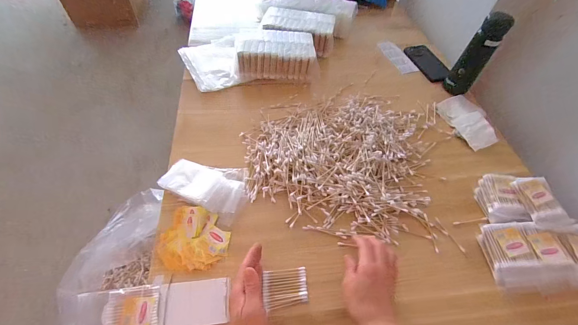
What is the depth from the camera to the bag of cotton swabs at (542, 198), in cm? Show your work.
Opposite edges: (511, 183), (573, 222)
Actual size across the view ≈ 12.1 cm
Size in the image = √((573 - 511)² + (222 - 183)²) = 73 px
Focal length ≈ 270 px
Depth = focal length · actual size / size in the image = 270 · 12.1 / 73 = 44.8 cm
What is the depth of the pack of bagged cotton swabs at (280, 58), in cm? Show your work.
Opposite edges: (236, 56), (316, 54)
Actual size across the view ≈ 20.3 cm
Size in the image = √((316 - 236)² + (56 - 54)²) = 80 px
Depth = focal length · actual size / size in the image = 270 · 20.3 / 80 = 68.5 cm
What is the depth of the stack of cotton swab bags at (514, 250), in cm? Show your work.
Opposite edges: (480, 231), (540, 231)
Actual size across the view ≈ 9.4 cm
Size in the image = 540 - 480 = 60 px
Depth = focal length · actual size / size in the image = 270 · 9.4 / 60 = 42.3 cm
